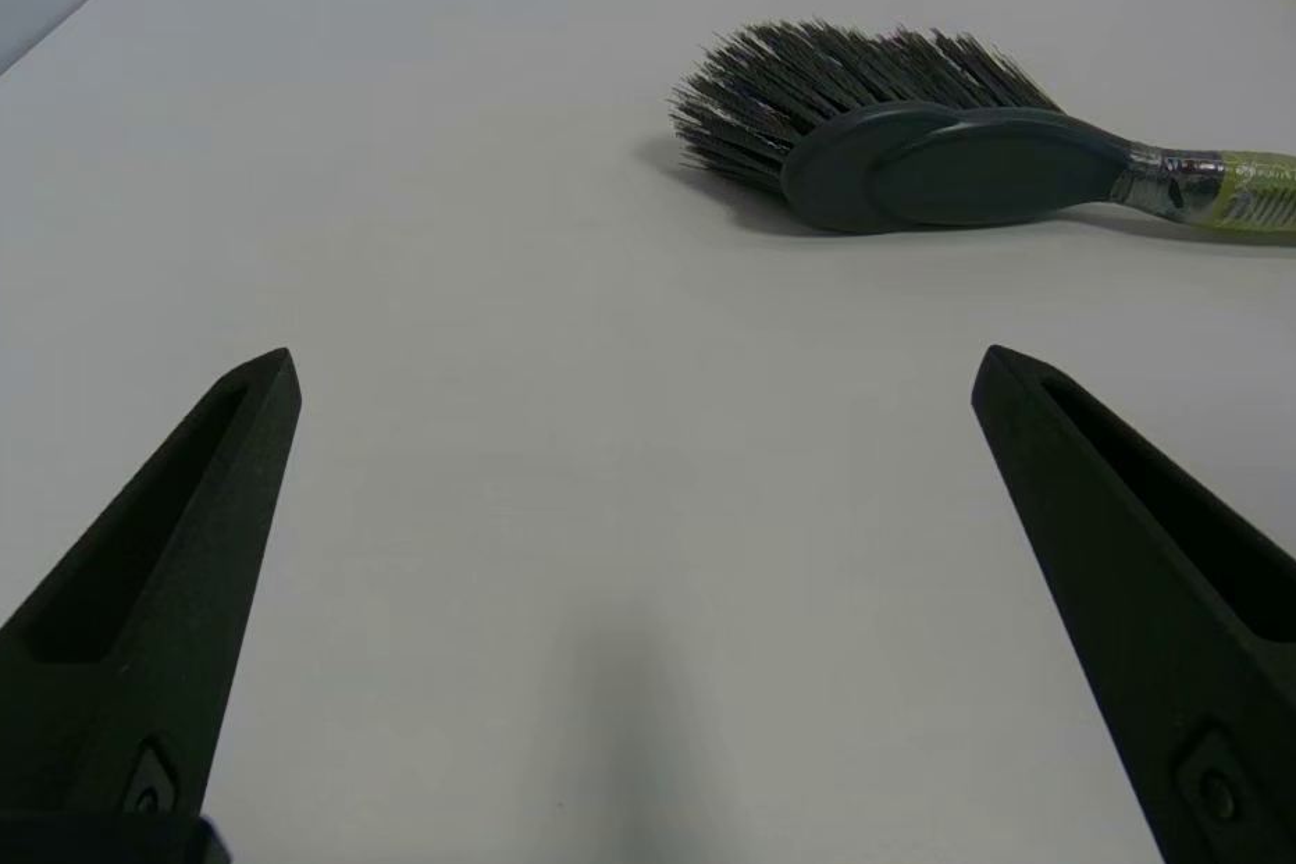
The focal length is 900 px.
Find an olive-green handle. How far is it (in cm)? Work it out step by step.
Position in the image: (1238, 191)
Edge pixels: (1284, 231), (1289, 156)
Size in pixels = √((1289 - 1284)² + (231 - 156)²) = 75 px
True size ≈ 2.7 cm
Depth = focal length · true size / size in pixels = 900 · 2.7 / 75 = 32.4 cm
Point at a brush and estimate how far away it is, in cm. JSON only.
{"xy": [892, 128], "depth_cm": 30.6}
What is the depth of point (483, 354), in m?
0.28
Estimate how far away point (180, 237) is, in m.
0.33
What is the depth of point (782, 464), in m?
0.25
